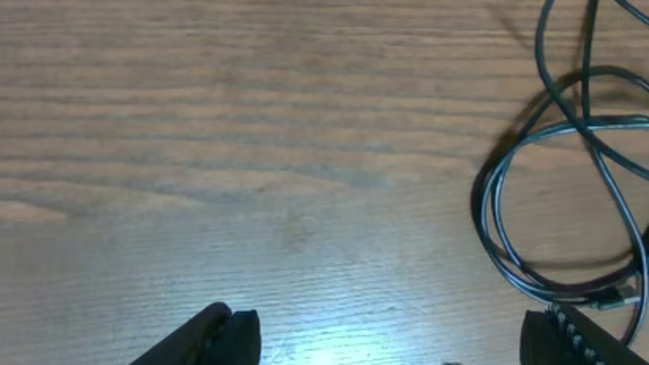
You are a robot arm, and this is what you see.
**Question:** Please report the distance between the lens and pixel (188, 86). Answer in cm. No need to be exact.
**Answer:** Pixel (188, 86) sits about 31 cm away.

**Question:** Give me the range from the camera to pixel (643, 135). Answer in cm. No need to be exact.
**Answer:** Pixel (643, 135) sits about 33 cm away.

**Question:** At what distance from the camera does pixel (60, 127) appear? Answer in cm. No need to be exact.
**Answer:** 30 cm from the camera.

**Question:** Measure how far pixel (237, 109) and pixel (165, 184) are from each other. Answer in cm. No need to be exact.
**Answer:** It comes to 6 cm.

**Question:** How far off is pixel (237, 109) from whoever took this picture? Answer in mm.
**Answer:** Roughly 311 mm from the viewpoint.

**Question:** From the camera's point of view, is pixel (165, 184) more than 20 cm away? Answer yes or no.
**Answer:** yes

